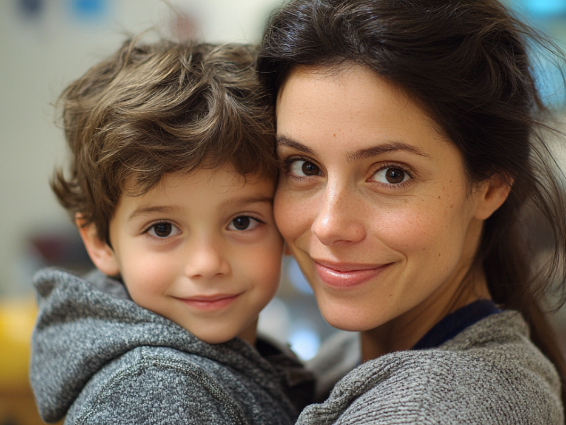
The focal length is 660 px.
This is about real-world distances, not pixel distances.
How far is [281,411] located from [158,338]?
220mm

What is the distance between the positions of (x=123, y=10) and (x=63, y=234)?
1.46 metres

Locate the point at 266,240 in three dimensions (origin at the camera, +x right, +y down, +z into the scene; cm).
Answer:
(-3, 4, 103)

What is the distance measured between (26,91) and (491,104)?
12.9 feet

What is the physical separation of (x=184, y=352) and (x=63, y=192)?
0.42 meters

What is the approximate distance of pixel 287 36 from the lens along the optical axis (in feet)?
3.09

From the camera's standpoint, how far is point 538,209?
1035 millimetres

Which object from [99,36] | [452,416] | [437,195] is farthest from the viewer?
[99,36]

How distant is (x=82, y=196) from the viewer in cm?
111

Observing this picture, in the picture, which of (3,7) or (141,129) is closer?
(141,129)

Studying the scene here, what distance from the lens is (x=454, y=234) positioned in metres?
0.93

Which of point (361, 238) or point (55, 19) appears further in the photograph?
point (55, 19)

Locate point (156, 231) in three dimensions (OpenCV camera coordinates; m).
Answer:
(-0.19, 0.03, 1.00)

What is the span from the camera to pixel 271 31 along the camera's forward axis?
38.6 inches

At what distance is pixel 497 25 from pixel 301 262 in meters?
0.45

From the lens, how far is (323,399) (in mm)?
1149

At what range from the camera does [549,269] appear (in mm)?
990

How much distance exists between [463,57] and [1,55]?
402 cm

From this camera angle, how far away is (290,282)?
379 cm

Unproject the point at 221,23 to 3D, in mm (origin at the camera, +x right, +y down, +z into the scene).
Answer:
(-385, -1190, 4189)

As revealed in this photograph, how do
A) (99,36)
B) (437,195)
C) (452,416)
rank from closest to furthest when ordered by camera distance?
(452,416), (437,195), (99,36)

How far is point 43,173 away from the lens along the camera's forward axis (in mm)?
4294

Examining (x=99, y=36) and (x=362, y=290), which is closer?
(x=362, y=290)
